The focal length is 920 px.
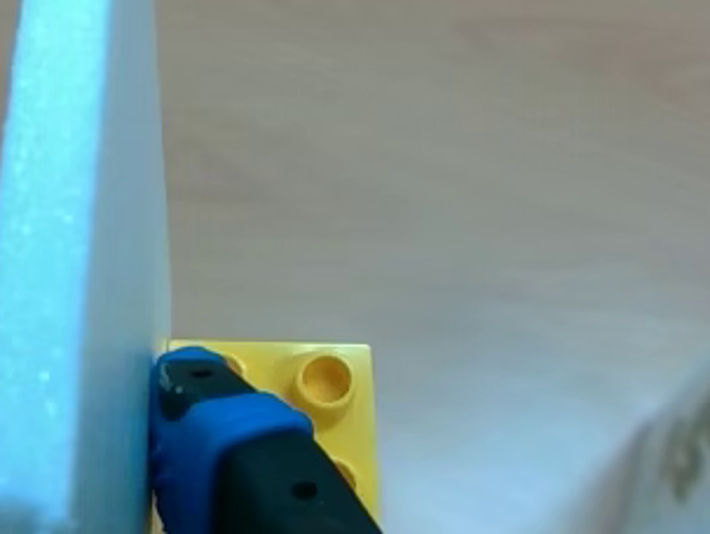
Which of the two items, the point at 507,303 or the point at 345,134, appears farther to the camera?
the point at 345,134

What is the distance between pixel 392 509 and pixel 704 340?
121mm

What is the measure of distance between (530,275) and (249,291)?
95 millimetres

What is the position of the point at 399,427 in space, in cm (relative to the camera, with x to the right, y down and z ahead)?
(1.3, 4.9, 28.1)

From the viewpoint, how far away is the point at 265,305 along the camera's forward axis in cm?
30.0

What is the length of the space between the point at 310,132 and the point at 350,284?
0.225ft

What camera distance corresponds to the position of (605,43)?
393 millimetres

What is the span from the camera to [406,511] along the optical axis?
0.265 metres

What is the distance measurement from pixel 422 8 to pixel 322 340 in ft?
0.545

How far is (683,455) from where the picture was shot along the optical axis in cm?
24.4

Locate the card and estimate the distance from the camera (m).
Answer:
[76, 202], 0.071 m

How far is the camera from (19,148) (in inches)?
2.85

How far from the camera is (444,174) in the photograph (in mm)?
343

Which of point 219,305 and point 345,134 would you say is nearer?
point 219,305

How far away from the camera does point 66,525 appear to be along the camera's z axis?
0.208 ft

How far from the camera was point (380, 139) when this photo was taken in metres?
0.350

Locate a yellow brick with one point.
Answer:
(322, 408)

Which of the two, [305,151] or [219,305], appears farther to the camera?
[305,151]

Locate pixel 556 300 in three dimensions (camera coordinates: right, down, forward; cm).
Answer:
(6.5, 1.2, 31.6)
